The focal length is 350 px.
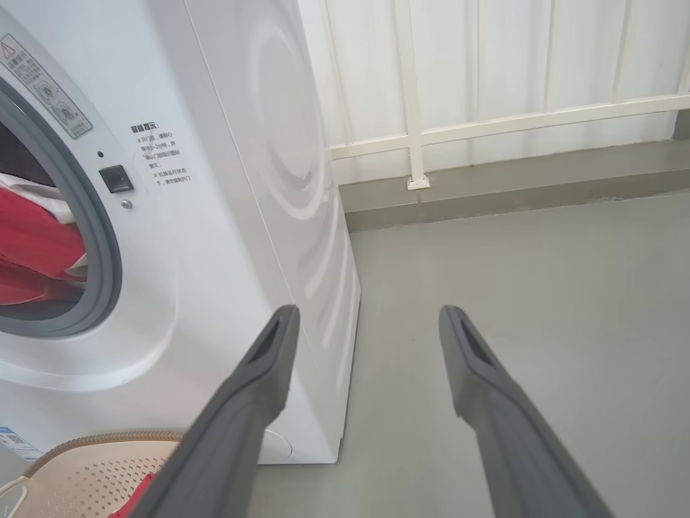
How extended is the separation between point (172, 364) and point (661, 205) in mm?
1263

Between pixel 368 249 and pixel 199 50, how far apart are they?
32.99 inches

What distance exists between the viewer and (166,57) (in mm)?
247

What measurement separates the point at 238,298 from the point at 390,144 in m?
0.950

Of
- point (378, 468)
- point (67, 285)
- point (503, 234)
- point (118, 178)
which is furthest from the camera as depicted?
point (503, 234)

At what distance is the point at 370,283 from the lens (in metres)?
0.928

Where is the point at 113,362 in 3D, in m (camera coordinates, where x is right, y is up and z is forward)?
(-0.297, -0.133, 0.448)

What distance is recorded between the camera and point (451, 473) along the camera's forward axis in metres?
0.480

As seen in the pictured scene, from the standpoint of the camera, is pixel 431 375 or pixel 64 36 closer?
pixel 64 36

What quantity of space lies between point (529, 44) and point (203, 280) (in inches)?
45.37

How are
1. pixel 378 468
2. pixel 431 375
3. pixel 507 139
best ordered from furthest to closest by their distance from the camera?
pixel 507 139 > pixel 431 375 > pixel 378 468

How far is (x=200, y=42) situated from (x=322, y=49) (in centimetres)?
92.7

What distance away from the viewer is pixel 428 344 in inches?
27.80

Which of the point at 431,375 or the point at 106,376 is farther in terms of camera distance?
the point at 431,375

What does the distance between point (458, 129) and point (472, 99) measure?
0.102 m

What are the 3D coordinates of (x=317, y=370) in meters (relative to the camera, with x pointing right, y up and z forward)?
(-0.038, -0.148, 0.464)

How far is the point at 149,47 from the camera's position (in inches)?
9.54

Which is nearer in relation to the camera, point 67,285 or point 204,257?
point 204,257

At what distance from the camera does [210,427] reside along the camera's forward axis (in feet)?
0.212

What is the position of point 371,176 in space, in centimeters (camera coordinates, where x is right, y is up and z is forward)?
(9.0, 29.4, 129.2)

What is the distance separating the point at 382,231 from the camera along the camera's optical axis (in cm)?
117.8

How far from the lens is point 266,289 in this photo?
348mm

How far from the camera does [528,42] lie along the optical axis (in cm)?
103.1
